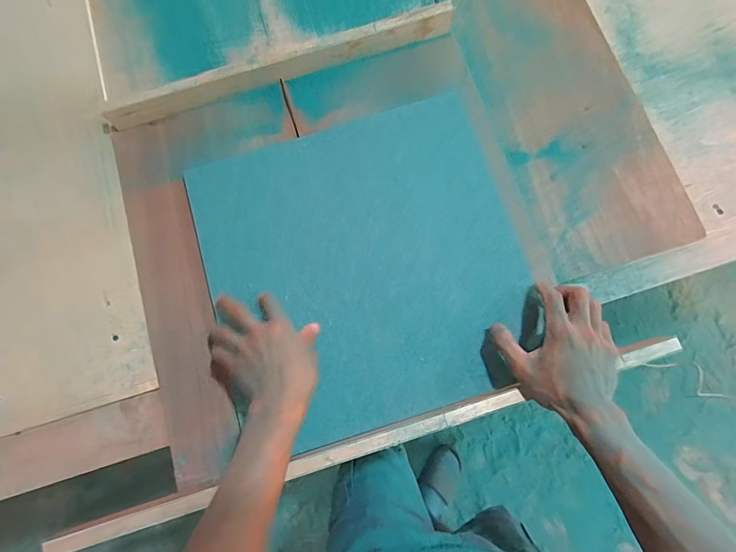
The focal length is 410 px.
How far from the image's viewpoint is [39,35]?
61.5cm

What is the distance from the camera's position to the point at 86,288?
546 mm

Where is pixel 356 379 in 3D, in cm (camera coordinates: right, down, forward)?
(-1.4, 12.6, 49.9)

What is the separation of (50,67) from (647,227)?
0.878m

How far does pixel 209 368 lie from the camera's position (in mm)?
519

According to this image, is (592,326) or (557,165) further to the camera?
(557,165)

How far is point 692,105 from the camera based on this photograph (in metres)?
0.586

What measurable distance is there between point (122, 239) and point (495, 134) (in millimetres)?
537

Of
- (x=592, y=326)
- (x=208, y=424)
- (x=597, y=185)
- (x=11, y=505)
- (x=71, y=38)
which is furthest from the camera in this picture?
(x=11, y=505)

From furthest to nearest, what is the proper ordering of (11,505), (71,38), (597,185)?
1. (11,505)
2. (71,38)
3. (597,185)

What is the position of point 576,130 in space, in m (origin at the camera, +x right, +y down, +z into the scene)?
(0.295, -0.206, 0.581)

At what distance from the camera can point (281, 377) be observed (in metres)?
0.399

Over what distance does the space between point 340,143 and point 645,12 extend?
51.4cm

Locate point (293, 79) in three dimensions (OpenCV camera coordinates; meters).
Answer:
(-0.109, -0.289, 0.603)

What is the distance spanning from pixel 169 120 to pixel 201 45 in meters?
0.140

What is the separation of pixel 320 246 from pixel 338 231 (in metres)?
0.032

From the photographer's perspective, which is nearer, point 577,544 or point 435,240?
point 435,240

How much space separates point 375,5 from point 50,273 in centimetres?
61.4

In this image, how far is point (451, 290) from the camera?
52.1cm

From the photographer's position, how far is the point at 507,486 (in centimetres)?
123.0

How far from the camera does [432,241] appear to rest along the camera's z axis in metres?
0.536

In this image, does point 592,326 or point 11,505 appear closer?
point 592,326

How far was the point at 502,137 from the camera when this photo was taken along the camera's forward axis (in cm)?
58.0
